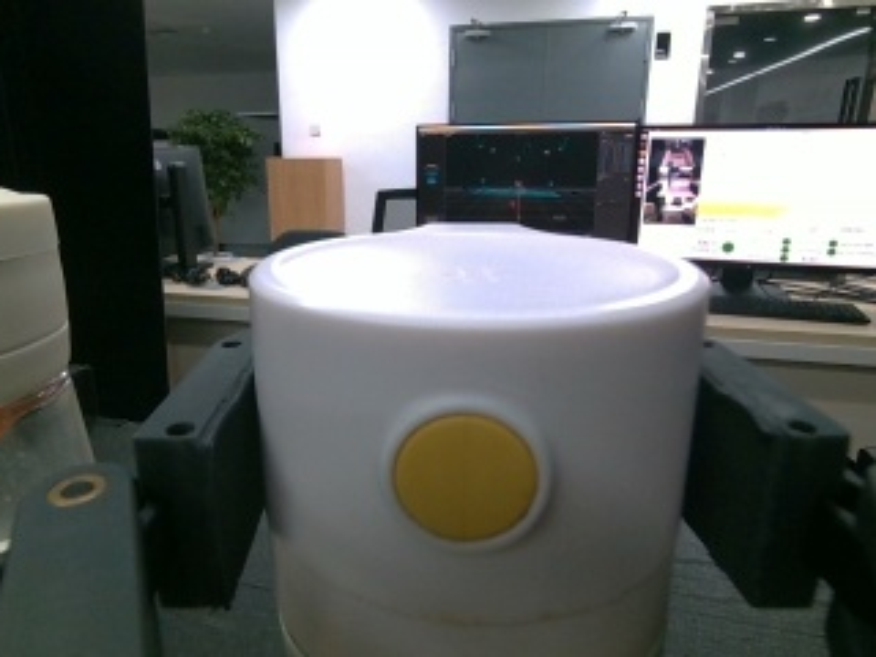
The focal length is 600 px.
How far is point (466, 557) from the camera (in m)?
0.063
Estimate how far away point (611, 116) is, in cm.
325.8
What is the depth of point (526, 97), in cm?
338.2
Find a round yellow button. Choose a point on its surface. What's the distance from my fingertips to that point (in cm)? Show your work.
Where the fingertips would meet: at (452, 374), depth ≈ 11.2 cm
Round yellow button: at (466, 466), depth ≈ 6.0 cm
Ahead = object depth - fingertip depth = 6.0 - 11.2 = -5.2 cm
Right of the fingertips ≈ -0.3 cm
Down from the fingertips ≈ 0.5 cm
Distance = √(ahead² + right² + down²) = √((-5.2)² + (-0.3)² + 0.5²) = 5.2 cm
